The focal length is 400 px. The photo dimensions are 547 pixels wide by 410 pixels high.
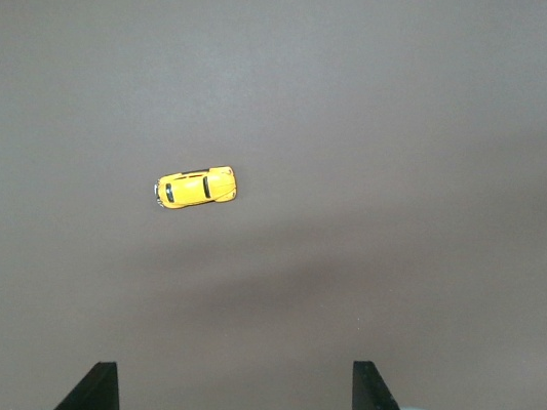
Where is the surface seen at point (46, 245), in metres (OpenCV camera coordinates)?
(-0.324, 0.058, 0.553)

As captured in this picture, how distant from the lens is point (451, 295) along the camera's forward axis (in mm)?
603

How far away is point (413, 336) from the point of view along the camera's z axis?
2.000ft

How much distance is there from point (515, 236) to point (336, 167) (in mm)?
290

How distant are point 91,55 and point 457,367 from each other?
27.68 inches

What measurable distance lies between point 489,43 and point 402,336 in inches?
17.14

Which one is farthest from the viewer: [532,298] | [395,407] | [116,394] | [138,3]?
[532,298]

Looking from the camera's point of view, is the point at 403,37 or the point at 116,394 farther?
the point at 403,37

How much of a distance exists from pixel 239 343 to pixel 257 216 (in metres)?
0.198

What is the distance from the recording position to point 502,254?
0.598 metres

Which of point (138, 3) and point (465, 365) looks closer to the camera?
point (138, 3)

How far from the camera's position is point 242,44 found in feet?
1.736

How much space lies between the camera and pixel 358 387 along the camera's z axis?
0.139 m

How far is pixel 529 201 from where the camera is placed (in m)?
0.587

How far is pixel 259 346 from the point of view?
1.958 ft

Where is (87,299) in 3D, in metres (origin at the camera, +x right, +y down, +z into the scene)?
(-0.273, 0.139, 0.569)

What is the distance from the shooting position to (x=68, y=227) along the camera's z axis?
1.809 feet

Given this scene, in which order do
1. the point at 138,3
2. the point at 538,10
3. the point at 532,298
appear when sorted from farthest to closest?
the point at 532,298
the point at 538,10
the point at 138,3

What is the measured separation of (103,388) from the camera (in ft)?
0.436

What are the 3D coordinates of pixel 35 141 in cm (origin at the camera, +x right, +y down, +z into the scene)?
(-32.4, -8.6, 53.1)

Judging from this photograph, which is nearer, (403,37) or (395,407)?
(395,407)

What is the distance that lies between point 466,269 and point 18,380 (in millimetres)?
698

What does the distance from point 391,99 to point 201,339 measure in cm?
44.1
